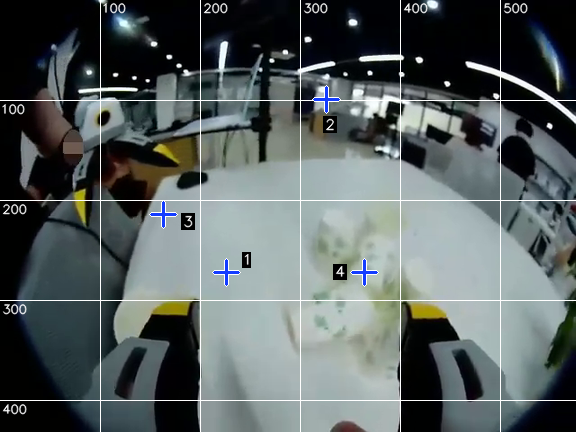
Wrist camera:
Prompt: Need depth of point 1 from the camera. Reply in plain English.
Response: The depth of point 1 is 265 mm.

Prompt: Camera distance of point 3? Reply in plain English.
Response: As far as I can tell, point 3 is 364 mm from the camera.

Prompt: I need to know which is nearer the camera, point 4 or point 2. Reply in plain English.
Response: Of point 4 and point 2, the shallower in depth is point 4.

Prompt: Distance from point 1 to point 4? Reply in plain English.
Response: Straight-line distance, point 4 to point 1: 196 mm.

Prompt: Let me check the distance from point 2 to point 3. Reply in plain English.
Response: Measured point to point, point 2 and point 3 are 5786 mm apart.

